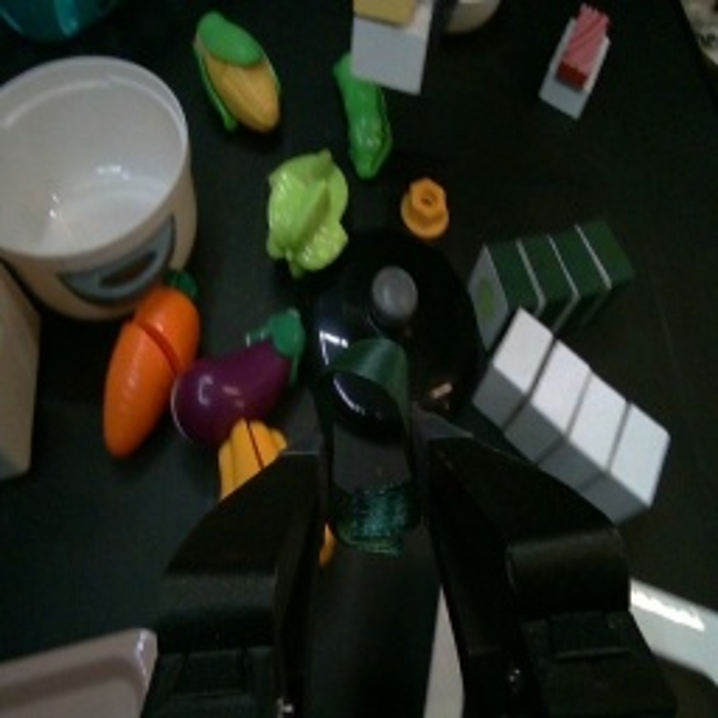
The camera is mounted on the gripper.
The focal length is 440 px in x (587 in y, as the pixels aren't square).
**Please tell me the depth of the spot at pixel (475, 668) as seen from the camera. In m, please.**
approx. 0.099 metres

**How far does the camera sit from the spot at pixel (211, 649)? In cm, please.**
approx. 6.9 centimetres

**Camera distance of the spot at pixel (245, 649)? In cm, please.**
approx. 6.9 centimetres

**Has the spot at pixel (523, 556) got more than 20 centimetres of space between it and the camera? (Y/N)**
N

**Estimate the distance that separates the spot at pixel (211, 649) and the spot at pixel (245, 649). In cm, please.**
approx. 0.5 centimetres

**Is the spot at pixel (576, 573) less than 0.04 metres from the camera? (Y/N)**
N

